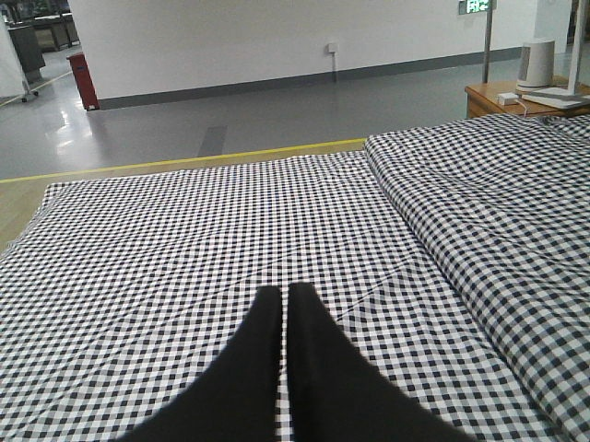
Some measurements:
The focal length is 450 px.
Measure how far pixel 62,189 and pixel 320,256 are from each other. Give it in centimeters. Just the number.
100.0
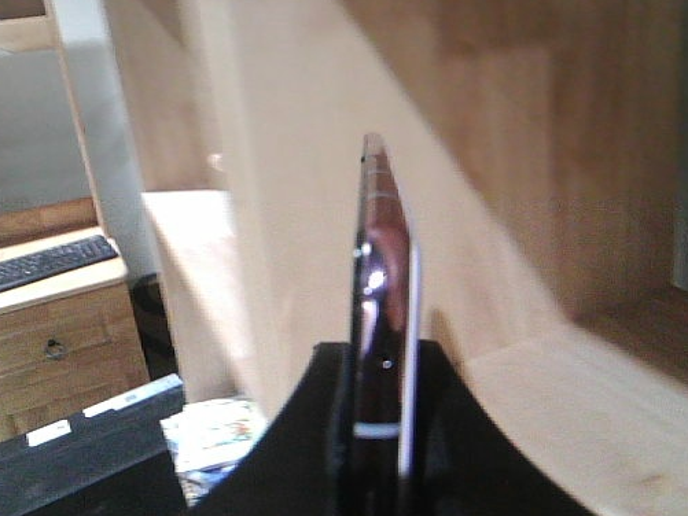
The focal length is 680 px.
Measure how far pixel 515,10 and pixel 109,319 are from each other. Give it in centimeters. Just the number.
158.1
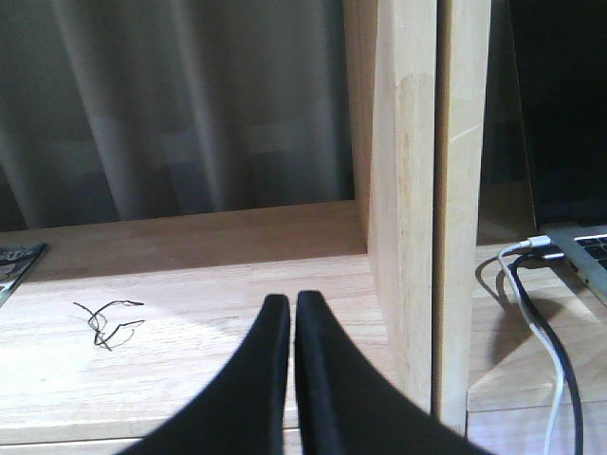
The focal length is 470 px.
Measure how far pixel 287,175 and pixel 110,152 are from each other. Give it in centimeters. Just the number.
23.4
